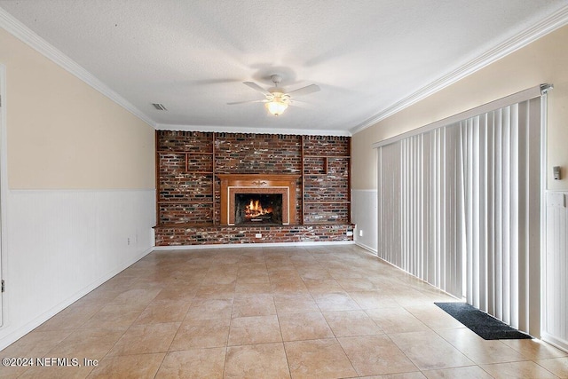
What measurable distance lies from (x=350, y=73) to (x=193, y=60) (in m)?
1.71

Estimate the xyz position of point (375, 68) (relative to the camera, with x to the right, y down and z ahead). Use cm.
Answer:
(101, -133, 271)

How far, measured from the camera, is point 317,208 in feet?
18.7

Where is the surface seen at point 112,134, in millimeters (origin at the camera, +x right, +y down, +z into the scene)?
(-2435, -780, 3500)

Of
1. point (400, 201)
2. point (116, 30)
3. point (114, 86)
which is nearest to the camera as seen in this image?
point (116, 30)

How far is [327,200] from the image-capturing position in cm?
571

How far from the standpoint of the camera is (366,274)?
3576 millimetres

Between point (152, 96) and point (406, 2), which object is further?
point (152, 96)

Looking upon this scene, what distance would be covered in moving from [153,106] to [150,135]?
1.07m

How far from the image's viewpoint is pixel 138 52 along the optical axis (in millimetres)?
2393

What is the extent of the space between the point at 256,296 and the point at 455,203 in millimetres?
2487

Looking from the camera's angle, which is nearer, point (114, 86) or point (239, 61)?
point (239, 61)

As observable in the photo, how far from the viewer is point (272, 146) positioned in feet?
18.2

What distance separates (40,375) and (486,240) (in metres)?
3.76

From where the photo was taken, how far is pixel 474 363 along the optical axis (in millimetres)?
1761

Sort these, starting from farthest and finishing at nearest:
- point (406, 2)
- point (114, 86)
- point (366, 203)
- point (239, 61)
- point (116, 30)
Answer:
point (366, 203)
point (114, 86)
point (239, 61)
point (116, 30)
point (406, 2)

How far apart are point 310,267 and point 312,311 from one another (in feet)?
4.65

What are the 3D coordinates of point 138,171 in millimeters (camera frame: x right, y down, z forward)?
(-2553, -312, 4344)

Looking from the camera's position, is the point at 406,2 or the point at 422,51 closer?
the point at 406,2

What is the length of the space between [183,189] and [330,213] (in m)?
3.31

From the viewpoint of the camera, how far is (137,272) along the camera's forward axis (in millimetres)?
3699

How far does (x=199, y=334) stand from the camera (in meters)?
2.12

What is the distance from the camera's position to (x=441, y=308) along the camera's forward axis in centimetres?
257
